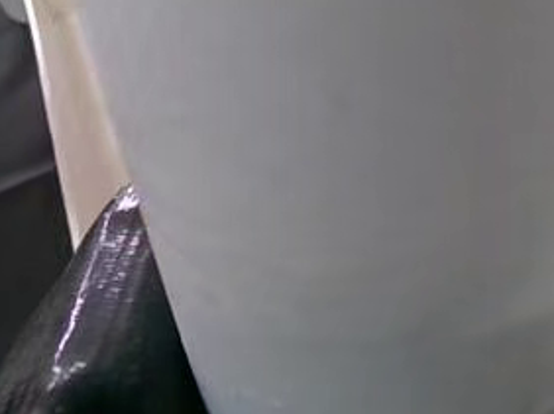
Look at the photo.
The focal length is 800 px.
Q1. Tell me the distance from the viewpoint to the spot at (219, 283). (in m) Just the number.
A1. 0.057

Q2. Say the depth of the leg at (366, 26). (in m) Just the number.
A2. 0.051

Q3. What's the z-distance of the spot at (175, 328) from the camera, in m? Just the number.
A3. 0.064

Q4. In the actual world, the spot at (346, 246) is how far from the spot at (468, 4), in m? Just the number.
A4. 0.018

Q5. Which one is deeper in the image, the spot at (468, 4) or the spot at (20, 240)?
A5. spot at (20, 240)

Q6. how far away is the spot at (20, 240) from the leg at (366, 26)
(in m) Just the number.
A6. 0.260

Q7. How far does the spot at (452, 397) lie from the point of view of this shot, in m? Just the number.
A7. 0.058

Q8. Estimate how far the spot at (175, 328) lies from the spot at (152, 295) in the physical scene. (in m) Just the number.
A8. 0.003

